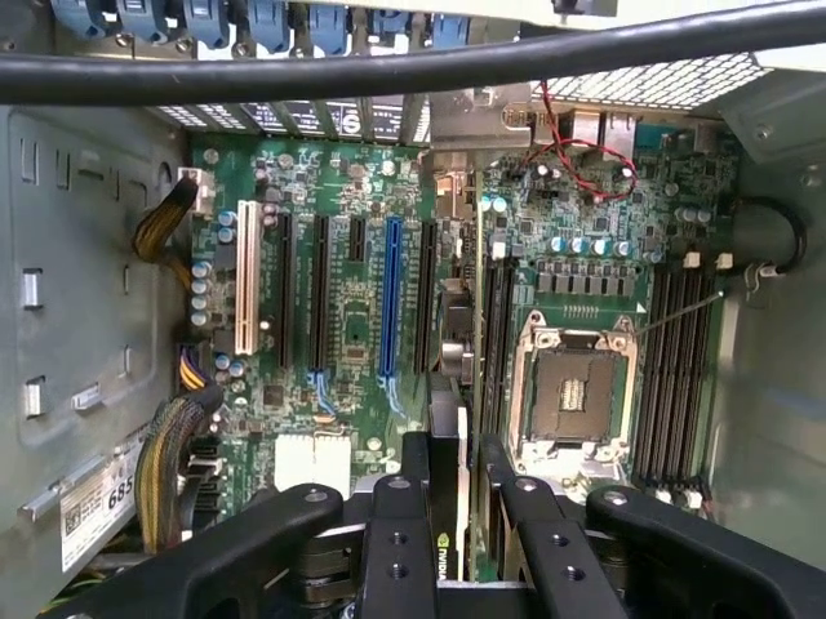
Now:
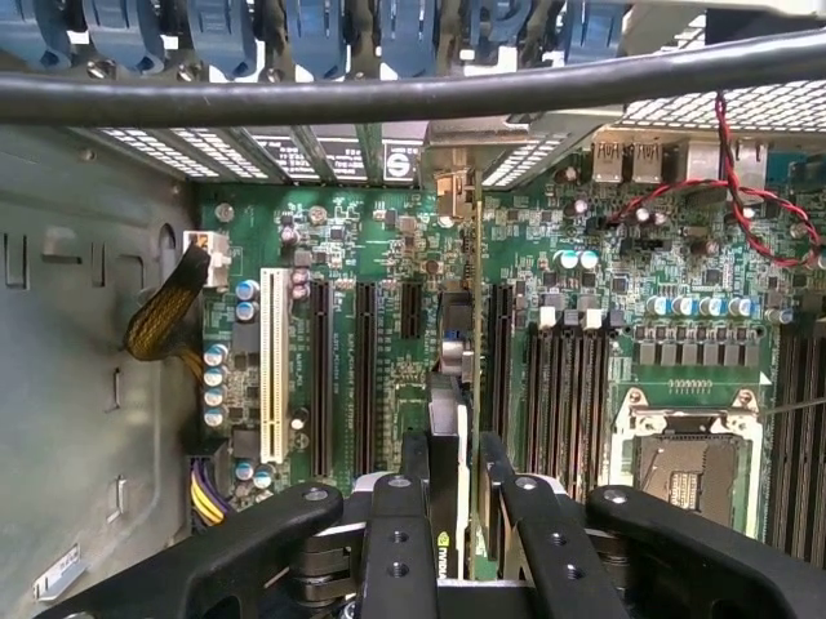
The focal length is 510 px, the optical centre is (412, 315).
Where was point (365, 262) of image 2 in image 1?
[323, 200]
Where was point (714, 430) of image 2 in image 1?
[598, 346]
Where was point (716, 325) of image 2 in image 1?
[603, 263]
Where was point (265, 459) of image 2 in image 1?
[238, 351]
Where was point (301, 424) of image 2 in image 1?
[267, 325]
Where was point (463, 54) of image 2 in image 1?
[371, 39]
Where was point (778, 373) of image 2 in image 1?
[652, 303]
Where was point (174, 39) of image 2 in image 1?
[174, 20]
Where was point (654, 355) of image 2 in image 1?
[551, 284]
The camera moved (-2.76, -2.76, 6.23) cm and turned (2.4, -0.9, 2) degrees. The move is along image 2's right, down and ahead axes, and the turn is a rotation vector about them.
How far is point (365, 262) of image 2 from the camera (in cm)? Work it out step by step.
In image 1: (323, 200)
Lens distortion: small
Without the rotation = (323, 200) rotated by (-2.4, 0.9, -2) degrees = (328, 226)
Parallax in x = 328 - 365 = -37 px
Pixels from centre = 328 - 412 = -84 px
Depth = (focal length × move right - pixels from centre × move ahead) / parallax = (510 × (-2.76) - (-84) × 6.23) / (-37) = (-1407.6 - (-523.32)) / (-37) = -884.28 / (-37) = 23.9 cm
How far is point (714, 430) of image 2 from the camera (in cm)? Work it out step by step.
In image 1: (598, 346)
Lens distortion: small
Without the rotation = (598, 346) rotated by (-2.4, 0.9, -2) degrees = (609, 361)
Parallax in x = 609 - 714 = -105 px
Pixels from centre = 609 - 412 = 197 px
Depth = (focal length × move right - pixels from centre × move ahead) / parallax = (510 × (-2.76) - 197 × 6.23) / (-105) = (-1407.6 - 1227.31) / (-105) = -2634.91 / (-105) = 25.1 cm
